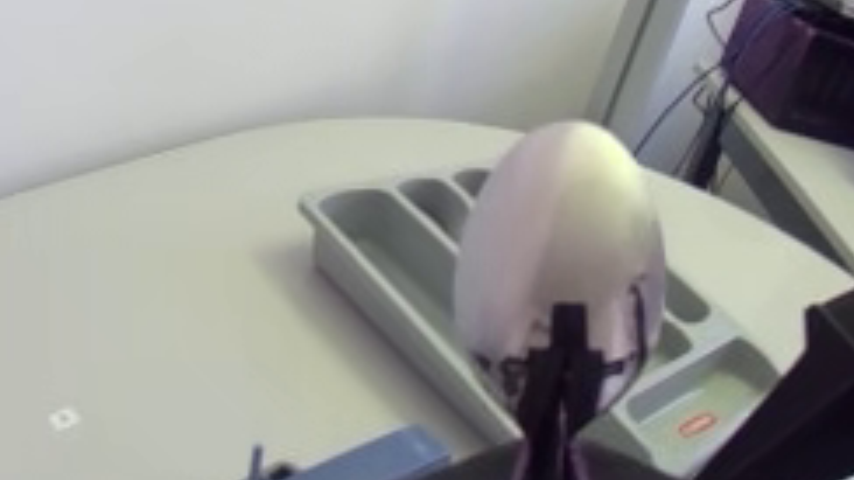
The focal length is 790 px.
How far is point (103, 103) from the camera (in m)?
0.65
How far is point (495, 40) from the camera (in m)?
1.11
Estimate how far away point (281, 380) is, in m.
0.53
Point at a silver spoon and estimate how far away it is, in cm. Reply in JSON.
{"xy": [565, 254], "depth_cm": 11.3}
